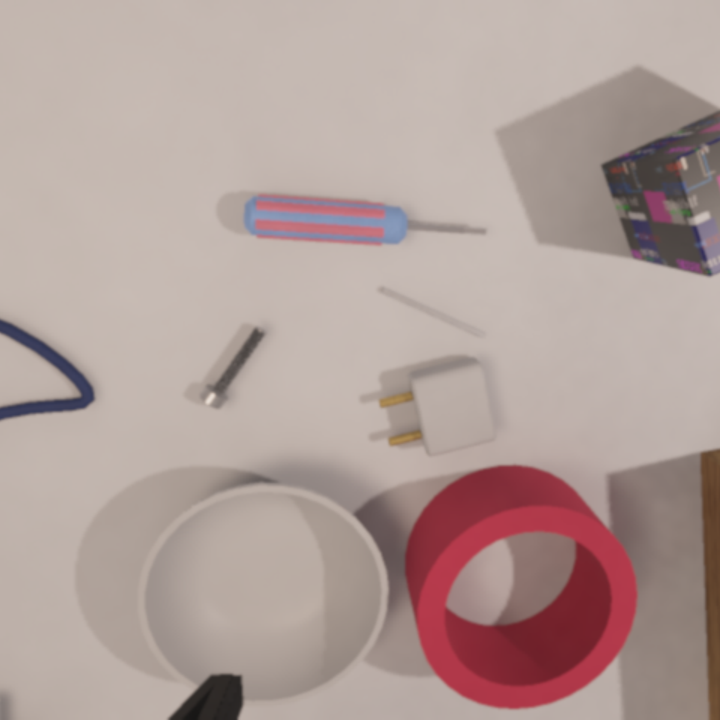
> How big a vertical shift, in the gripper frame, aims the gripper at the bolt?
1.6 cm up
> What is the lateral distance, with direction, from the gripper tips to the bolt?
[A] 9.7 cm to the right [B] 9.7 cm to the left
B
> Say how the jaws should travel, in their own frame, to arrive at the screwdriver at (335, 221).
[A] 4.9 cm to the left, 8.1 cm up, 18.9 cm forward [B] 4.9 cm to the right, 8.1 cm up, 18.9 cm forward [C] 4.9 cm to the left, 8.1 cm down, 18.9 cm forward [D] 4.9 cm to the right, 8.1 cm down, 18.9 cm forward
A
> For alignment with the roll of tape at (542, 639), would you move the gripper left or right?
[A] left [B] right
B
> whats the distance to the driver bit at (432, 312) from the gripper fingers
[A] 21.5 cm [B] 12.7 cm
A
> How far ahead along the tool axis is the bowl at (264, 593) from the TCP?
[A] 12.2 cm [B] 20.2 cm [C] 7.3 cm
B
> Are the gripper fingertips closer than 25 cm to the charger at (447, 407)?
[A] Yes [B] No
A
